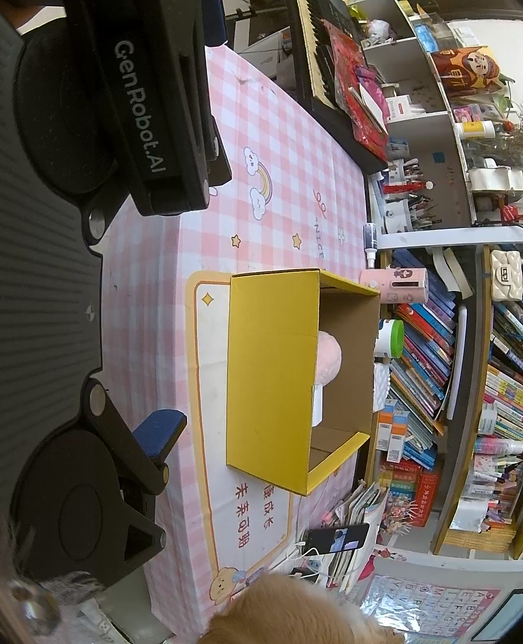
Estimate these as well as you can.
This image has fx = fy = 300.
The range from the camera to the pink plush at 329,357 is 40.5 centimeters.
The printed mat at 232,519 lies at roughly 35.8 centimeters from the camera.
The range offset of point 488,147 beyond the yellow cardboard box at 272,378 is 29.5 centimeters.
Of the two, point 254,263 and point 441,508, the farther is point 441,508.
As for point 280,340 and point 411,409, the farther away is point 411,409.
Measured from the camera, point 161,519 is 32.1 centimeters away.
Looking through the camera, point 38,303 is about 4.1 centimeters away.
